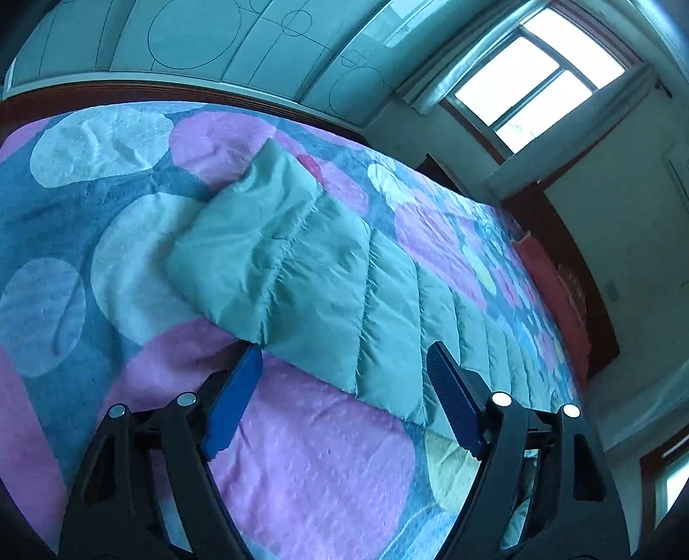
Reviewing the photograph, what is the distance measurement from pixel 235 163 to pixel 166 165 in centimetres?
5.2

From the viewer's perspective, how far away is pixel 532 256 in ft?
4.11

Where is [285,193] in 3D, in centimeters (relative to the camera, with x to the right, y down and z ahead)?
(-3.5, -5.1, 15.0)

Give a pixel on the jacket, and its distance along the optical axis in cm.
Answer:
(301,267), 14.0 cm

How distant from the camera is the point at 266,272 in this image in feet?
0.41

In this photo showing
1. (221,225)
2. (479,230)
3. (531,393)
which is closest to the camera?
(221,225)

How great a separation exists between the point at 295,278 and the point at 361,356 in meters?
0.05

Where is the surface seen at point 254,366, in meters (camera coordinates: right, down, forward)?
(-0.037, 0.037, 0.101)

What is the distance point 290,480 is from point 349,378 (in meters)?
0.06

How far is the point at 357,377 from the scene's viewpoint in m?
0.12

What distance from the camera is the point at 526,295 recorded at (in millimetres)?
716

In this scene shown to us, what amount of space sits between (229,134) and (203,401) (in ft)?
0.64

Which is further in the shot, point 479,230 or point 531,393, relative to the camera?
point 479,230

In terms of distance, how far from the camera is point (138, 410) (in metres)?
0.07

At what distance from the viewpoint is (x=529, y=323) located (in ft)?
1.81

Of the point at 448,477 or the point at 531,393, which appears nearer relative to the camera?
the point at 448,477

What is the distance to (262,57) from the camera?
44.62 inches

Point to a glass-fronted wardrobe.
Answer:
(193, 38)

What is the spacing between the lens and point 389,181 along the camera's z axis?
32.4cm
